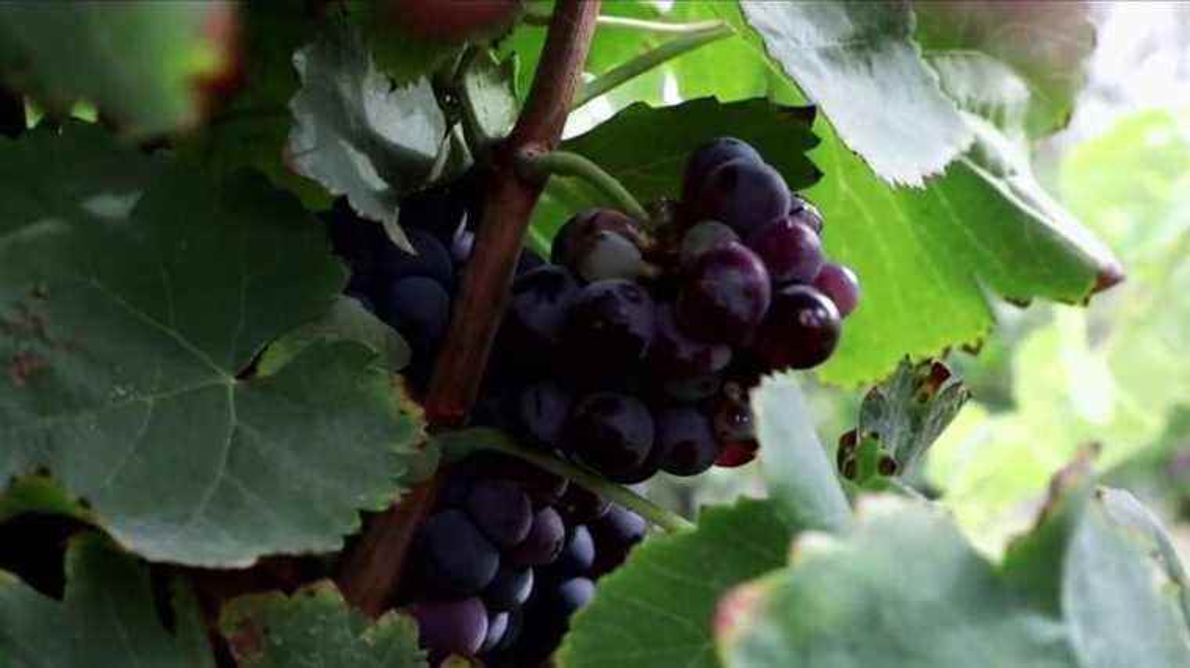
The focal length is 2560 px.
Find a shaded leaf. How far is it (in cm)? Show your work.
Pixel: (365, 129)
Edges: (312, 44), (409, 246)
Span in the image = √((409 - 312)² + (246 - 44)²) = 224 px
Real span ≈ 3.8 cm
Distance = focal length × real span / span in the image = 2560 × 3.8 / 224 = 43.4 cm
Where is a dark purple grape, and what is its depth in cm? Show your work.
Pixel: (724, 294)
Edges: (697, 337), (752, 252)
Span in the image = √((752 - 697)² + (337 - 252)²) = 101 px
Real span ≈ 1.7 cm
Distance = focal length × real span / span in the image = 2560 × 1.7 / 101 = 43.1 cm
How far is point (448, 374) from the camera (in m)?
0.433
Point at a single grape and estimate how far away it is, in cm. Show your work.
Pixel: (608, 329)
Edges: (578, 377), (636, 283)
Span in the image = √((636 - 578)² + (377 - 283)²) = 110 px
Real span ≈ 1.8 cm
Distance = focal length × real span / span in the image = 2560 × 1.8 / 110 = 41.9 cm
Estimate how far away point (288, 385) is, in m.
0.426
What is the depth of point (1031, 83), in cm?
55.3
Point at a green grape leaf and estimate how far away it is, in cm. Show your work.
Pixel: (944, 251)
Edges: (832, 257), (1089, 232)
Span in the image = √((1089 - 832)² + (257 - 232)²) = 258 px
Real span ≈ 5.4 cm
Distance = focal length × real span / span in the image = 2560 × 5.4 / 258 = 53.6 cm
